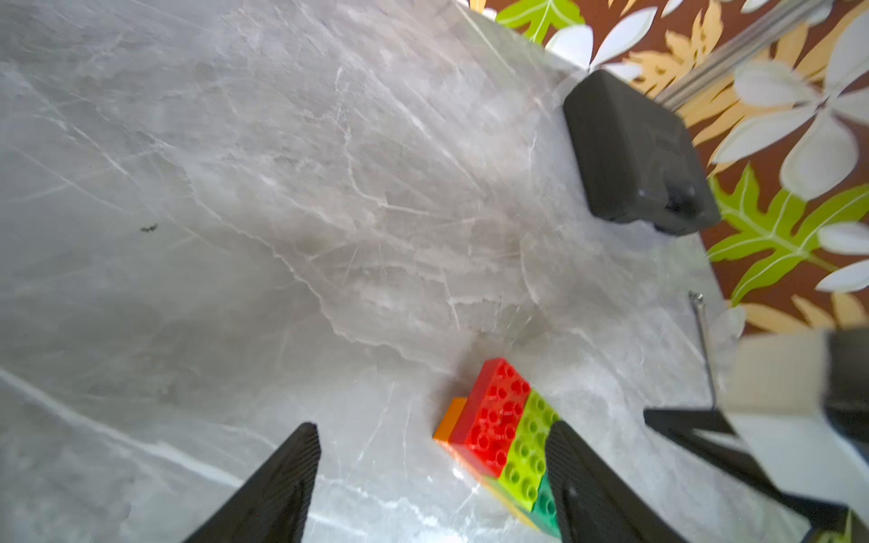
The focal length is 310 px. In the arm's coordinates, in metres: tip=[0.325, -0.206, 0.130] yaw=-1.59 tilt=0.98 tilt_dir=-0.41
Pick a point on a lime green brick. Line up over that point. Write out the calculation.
Lime green brick: pixel (523, 472)
Spot straight below the gripper: (339, 424)
Error right in the image ≈ 0.113 m
Error up in the image ≈ -0.028 m
Image right, in the arm's axes = (cos(yaw), sin(yaw)) = (cos(-1.59), sin(-1.59)) = (-0.019, -1.000)
Image up, in the arm's axes = (-sin(yaw), cos(yaw)) = (1.000, -0.019)
Move = error right × image right + error up × image up = 0.113 × (-0.019, -1.000) + (-0.028) × (1.000, -0.019) = (-0.030, -0.112) m
Goal = tip + move = (0.325, -0.206) + (-0.030, -0.112) = (0.295, -0.318) m
Distance to move = √((-0.030)² + (-0.112)²) = 0.116 m
Lined up before moving (within 0.02 m)? 0.116 ≥ 0.02, so no
